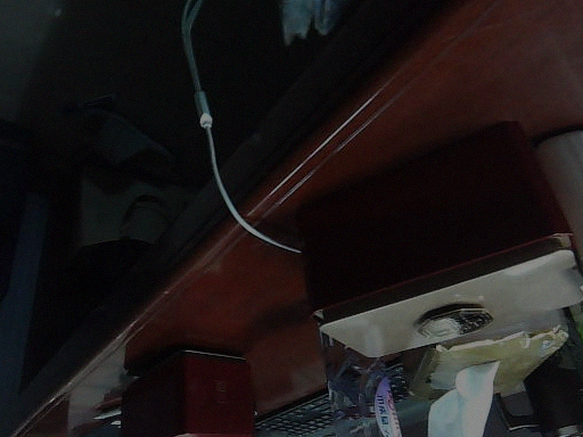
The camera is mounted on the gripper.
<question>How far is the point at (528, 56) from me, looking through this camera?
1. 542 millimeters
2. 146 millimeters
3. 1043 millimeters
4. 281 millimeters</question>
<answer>4. 281 millimeters</answer>
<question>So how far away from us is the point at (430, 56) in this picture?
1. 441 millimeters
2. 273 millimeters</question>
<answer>2. 273 millimeters</answer>
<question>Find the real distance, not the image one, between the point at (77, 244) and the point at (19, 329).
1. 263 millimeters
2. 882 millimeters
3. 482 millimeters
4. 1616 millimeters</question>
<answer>1. 263 millimeters</answer>
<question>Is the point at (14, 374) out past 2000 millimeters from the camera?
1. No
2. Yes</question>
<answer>1. No</answer>
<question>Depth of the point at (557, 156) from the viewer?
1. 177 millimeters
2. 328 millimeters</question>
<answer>2. 328 millimeters</answer>
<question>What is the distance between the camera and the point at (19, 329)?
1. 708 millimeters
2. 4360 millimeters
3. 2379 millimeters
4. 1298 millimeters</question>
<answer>4. 1298 millimeters</answer>
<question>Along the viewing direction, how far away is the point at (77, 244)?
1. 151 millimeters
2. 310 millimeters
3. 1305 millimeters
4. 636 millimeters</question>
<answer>3. 1305 millimeters</answer>
